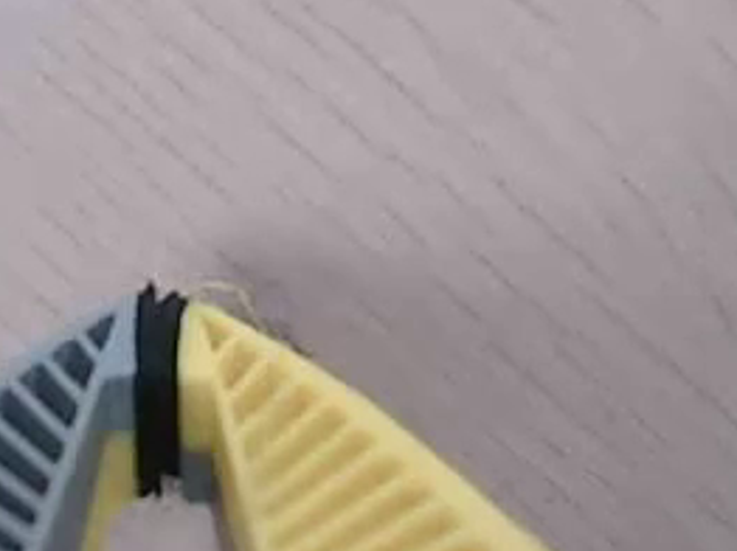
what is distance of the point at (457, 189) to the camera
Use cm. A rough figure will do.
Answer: 13 cm
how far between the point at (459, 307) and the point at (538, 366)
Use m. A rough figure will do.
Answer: 0.01 m
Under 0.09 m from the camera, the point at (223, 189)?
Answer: no
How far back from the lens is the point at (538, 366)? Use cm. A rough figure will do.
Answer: 14 cm
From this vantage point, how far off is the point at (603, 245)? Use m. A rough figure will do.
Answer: 0.13 m
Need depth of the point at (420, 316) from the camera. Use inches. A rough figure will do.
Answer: 5 in
